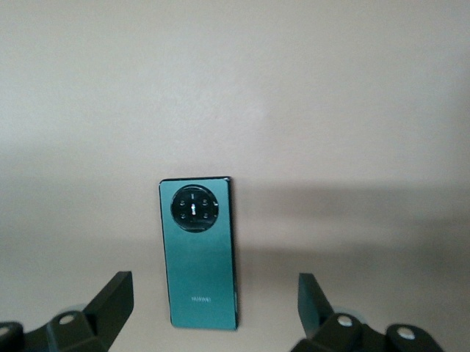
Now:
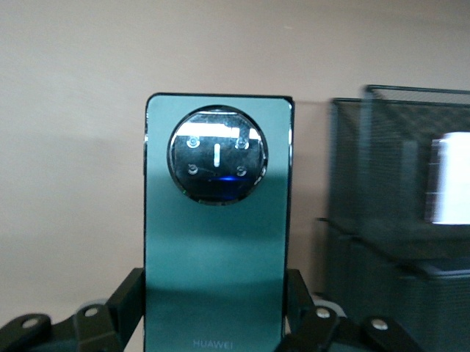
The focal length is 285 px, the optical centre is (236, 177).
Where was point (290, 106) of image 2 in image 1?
moved
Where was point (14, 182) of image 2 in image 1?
[193, 167]
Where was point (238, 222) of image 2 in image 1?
moved
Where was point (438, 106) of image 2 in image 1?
out of view
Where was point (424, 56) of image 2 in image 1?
out of view
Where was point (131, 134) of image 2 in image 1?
[304, 109]
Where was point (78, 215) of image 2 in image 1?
[253, 198]
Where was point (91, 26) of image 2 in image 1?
[258, 0]
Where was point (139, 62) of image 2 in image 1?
[310, 30]
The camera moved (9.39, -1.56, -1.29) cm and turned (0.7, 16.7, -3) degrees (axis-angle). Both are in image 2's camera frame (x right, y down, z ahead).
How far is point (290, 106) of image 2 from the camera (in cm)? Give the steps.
Same point in image 1: it moved, so can't triangulate
Depth by eye ≈ 13.4 cm
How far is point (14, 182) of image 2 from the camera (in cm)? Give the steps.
Same point in image 1: (193, 167)
Lens distortion: small
With the camera's turn undone = (193, 167) rotated by (-0.7, -16.7, 3) degrees = (102, 165)
Parallax in x = 102 - 14 = 88 px
Pixels from centre = 102 - 236 = -134 px
Depth = (focal length · move right - pixels from centre · move ahead) / parallax = (285 · 9.39 - (-134) · (-1.29)) / 88 = (2676.15 - 172.86) / 88 = 2503.29 / 88 = 28.4 cm
